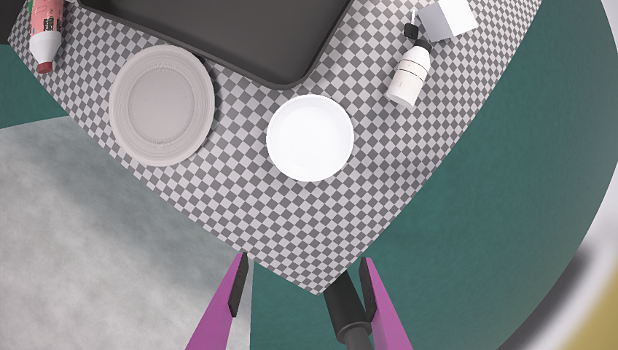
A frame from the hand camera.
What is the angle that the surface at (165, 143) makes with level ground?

Approximately 23°.

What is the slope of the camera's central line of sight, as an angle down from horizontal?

Approximately 72°.

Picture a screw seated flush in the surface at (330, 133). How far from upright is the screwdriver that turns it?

Approximately 0°.

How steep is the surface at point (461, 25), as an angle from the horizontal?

Approximately 0°.

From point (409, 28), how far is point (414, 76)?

Approximately 102 millimeters.

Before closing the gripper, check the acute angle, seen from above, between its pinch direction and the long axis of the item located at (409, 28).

Approximately 82°.

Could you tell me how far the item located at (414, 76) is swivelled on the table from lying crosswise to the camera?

Approximately 65°.

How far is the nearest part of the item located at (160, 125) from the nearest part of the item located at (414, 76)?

Approximately 256 millimeters.

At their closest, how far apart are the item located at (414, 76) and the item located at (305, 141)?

Approximately 71 millimeters.

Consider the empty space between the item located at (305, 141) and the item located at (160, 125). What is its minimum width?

Approximately 82 millimeters.

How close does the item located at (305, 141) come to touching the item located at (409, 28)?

Approximately 173 millimeters.

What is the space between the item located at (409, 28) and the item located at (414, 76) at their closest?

Approximately 11 millimeters.

